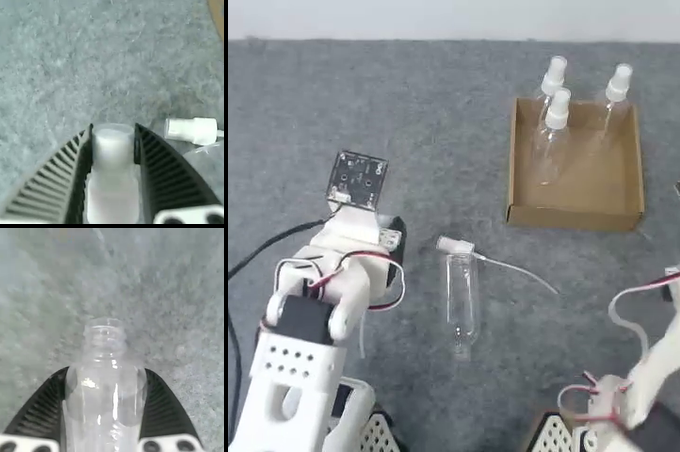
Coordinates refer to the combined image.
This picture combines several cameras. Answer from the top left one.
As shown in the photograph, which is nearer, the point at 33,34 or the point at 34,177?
the point at 34,177

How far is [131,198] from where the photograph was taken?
13.7 cm

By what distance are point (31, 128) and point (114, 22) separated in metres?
0.146

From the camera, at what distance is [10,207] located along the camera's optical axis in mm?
85

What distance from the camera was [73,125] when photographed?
0.236 m

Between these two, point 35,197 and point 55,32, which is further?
point 55,32

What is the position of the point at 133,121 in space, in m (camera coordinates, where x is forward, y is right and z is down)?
(0.233, 0.018, 0.008)

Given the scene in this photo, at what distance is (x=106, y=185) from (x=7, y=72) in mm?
188

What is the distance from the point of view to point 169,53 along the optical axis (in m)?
0.273

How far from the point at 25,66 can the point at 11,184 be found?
0.117 metres

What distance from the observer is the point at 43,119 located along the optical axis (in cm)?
24.1

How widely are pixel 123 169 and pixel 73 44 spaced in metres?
0.189

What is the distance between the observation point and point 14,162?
0.753ft

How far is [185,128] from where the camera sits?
0.730ft

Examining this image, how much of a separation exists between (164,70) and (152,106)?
0.047m

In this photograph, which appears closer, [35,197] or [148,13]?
[35,197]

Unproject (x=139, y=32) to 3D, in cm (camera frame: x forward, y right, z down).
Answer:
(28.7, 3.0, -8.7)

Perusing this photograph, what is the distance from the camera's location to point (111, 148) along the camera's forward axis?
12.7 cm

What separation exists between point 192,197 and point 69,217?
3.9 centimetres

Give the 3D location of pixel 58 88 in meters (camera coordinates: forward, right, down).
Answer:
(0.255, -0.050, -0.022)

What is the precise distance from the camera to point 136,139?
131 millimetres
